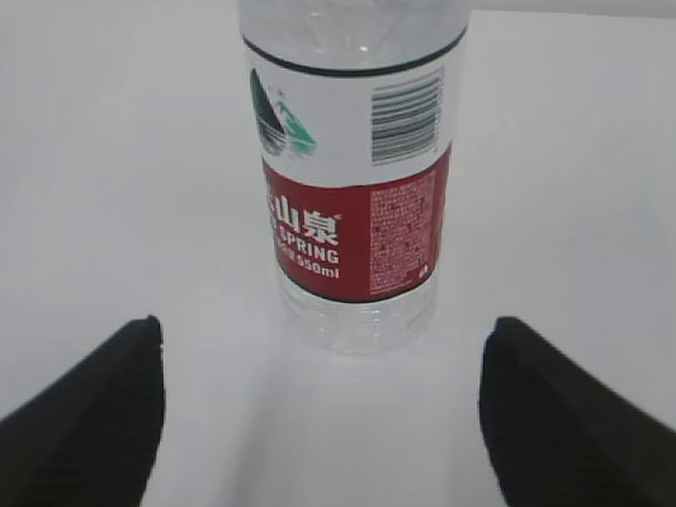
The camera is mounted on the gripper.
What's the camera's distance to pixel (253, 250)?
28.0 cm
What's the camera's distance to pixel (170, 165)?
32.3 cm
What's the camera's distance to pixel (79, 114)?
35.9 cm
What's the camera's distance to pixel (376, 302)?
21.6 cm
